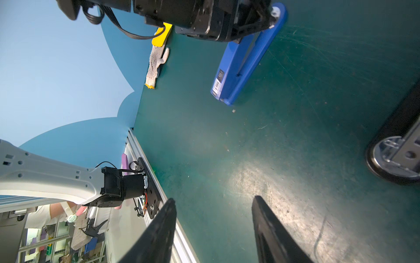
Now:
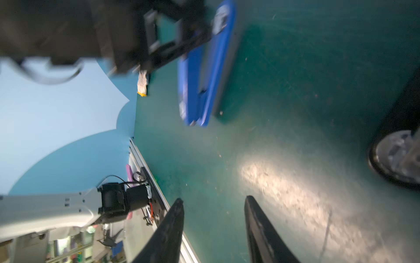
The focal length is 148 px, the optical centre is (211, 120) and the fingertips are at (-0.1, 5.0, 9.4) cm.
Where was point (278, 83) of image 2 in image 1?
[292, 89]
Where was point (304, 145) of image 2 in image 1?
[310, 145]
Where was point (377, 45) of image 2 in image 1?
[380, 67]
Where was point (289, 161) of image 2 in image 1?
[295, 158]
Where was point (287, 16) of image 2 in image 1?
[306, 34]
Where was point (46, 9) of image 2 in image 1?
out of view
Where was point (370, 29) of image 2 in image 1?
[376, 54]
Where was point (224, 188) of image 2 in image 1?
[228, 181]
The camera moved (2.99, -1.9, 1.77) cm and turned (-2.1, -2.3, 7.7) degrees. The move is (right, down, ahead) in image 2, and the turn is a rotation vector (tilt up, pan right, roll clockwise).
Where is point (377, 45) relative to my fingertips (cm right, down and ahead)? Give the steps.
In image 1: (380, 67)
Lens distortion: small, but non-square pixels can throw off triangulation
Estimated depth ~ 10.7 cm
Right of the camera ~ 12.1 cm
Down from the camera ~ -5.1 cm
From the fingertips = (right, down, depth) - fingertips = (12.1, -5.1, 10.7) - (-0.1, 5.0, 9.4) = (12.2, -10.1, 1.3) cm
Between the fingers? no
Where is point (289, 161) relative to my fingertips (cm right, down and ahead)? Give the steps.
In image 1: (295, 158)
Lens distortion: small
With the camera's turn undone = (295, 158) rotated by (2.1, 2.3, -7.7) degrees = (306, 141)
Disparity in y = 141 - 161 = -20 px
Pixels from centre = 141 - 120 = 21 px
Depth = (focal length * move down - pixels from centre * move ahead) / disparity = (148 * (-1.9) - 21 * 1.77) / (-20) = (-281.2 - 37.17) / (-20) = -318.37 / (-20) = 15.9 cm
Right of the camera ~ 8.4 cm
Down from the camera ~ 4.1 cm
From the fingertips = (right, down, depth) - fingertips = (8.4, 4.1, 15.9) - (-0.1, 5.0, 9.4) = (8.5, -0.9, 6.5) cm
Between the fingers? no
